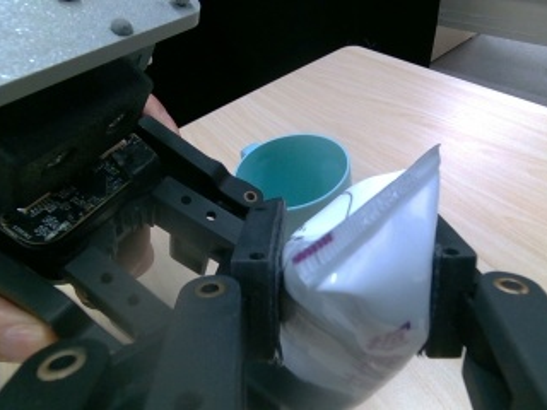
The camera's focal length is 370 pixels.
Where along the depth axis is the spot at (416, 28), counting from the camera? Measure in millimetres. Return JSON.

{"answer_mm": 1133}

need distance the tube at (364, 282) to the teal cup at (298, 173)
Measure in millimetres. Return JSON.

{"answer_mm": 246}

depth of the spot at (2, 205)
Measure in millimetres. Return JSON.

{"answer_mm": 106}

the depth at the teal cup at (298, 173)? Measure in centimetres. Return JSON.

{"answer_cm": 31.4}

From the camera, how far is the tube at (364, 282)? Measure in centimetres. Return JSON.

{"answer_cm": 7.1}

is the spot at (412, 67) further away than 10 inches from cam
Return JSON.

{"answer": true}

